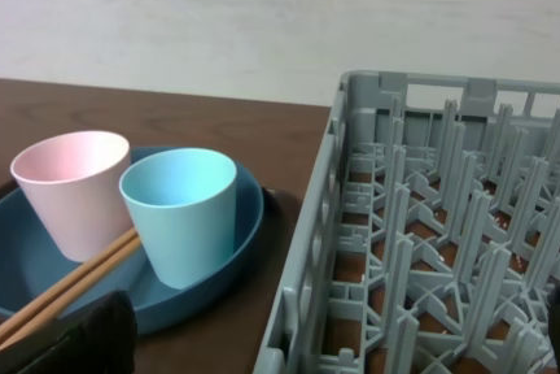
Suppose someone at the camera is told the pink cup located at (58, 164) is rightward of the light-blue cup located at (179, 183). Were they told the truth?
no

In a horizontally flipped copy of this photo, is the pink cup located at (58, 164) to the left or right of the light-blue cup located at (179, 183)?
right

